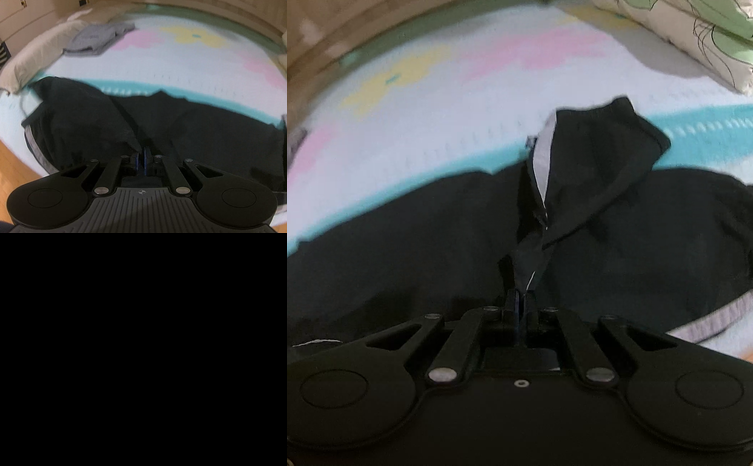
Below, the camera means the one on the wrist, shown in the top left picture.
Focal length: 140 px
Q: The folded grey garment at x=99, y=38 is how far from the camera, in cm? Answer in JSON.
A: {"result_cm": 46.3}
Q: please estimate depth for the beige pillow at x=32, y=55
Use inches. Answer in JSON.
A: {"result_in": 13.9}
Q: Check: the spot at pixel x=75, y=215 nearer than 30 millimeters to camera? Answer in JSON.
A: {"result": false}
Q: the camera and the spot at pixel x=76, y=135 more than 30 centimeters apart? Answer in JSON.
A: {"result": false}
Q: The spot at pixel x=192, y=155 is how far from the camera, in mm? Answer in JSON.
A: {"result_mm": 201}
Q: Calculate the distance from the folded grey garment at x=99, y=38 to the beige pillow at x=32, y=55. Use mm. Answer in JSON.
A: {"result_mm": 278}
